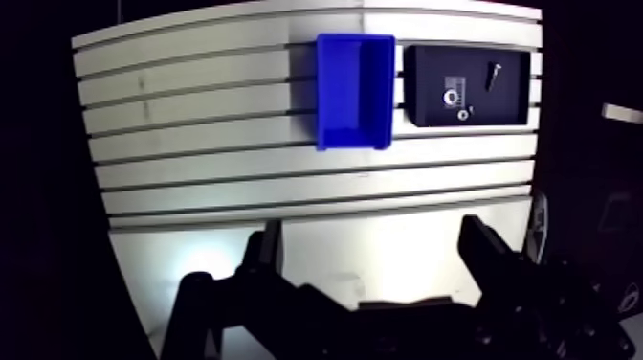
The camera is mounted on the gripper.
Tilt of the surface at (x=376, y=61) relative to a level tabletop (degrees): 74
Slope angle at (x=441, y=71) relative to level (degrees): 1
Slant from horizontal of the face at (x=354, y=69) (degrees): 3
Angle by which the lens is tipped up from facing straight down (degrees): 19
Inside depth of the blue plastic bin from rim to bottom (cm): 7.1
